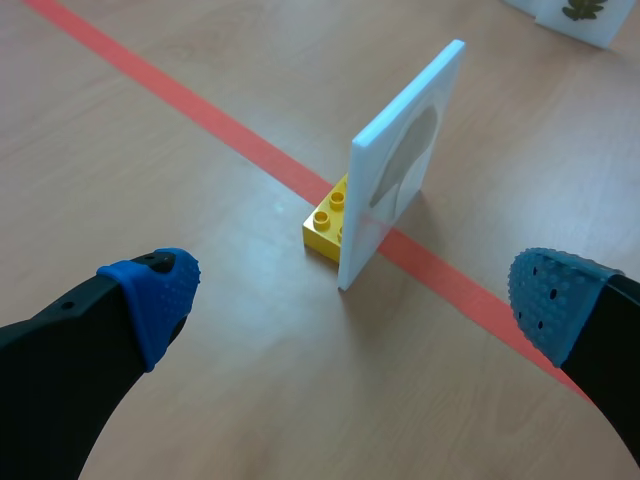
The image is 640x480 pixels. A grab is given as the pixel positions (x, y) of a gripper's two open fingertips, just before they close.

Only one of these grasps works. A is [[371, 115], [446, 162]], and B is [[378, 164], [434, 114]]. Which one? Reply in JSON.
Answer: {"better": "A", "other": "too_narrow"}

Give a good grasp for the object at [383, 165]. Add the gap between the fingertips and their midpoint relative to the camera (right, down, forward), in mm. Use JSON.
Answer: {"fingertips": [[352, 133], [451, 157]], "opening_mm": 42, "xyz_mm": [33, -43, 165]}

